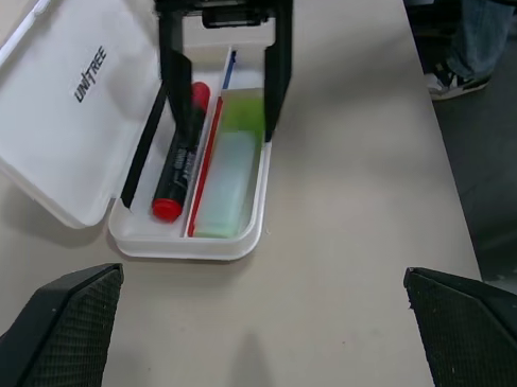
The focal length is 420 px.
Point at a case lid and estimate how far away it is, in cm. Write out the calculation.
Pixel: (57, 108)
Edge pixels: (7, 40), (137, 139)
Apparent size = sqrt((137 - 7)**2 + (139 - 40)**2) = 163 px
Physical size ~ 8.4 cm
Depth = focal length * physical size / apparent size = 420 * 8.4 / 163 = 21.6 cm
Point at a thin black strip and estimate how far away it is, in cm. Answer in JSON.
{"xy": [139, 158], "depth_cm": 24.5}
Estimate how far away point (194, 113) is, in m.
0.244
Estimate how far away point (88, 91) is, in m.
0.224
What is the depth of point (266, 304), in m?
0.214
